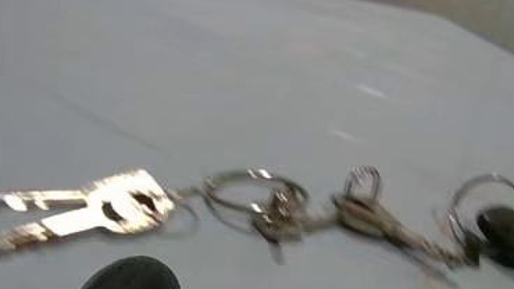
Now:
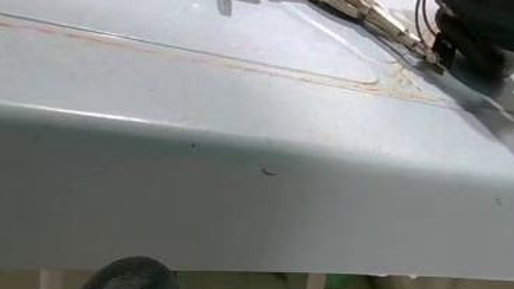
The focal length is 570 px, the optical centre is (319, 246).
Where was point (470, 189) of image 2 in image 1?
out of view
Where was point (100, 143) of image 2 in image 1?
out of view
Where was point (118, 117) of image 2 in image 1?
out of view
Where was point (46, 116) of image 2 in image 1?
out of view
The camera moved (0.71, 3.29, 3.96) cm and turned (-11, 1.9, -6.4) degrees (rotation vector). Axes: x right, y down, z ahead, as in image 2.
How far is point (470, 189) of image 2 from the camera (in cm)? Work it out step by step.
Same point in image 1: out of view, so can't triangulate
Depth by eye ≈ 15.0 cm
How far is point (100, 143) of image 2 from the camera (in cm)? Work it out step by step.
Same point in image 1: out of view, so can't triangulate
Depth by eye ≈ 10.9 cm
